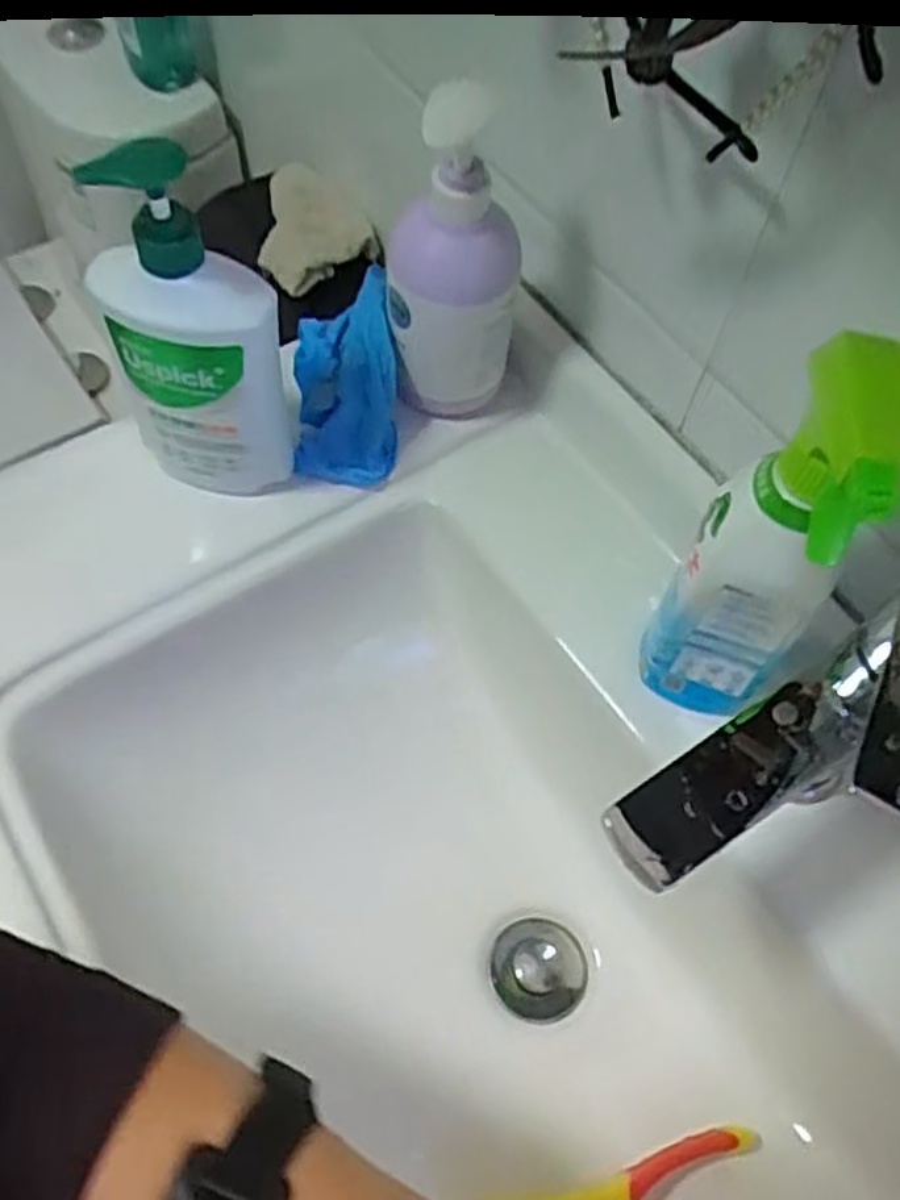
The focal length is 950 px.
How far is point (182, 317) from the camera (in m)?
0.477
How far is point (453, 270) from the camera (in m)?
0.525
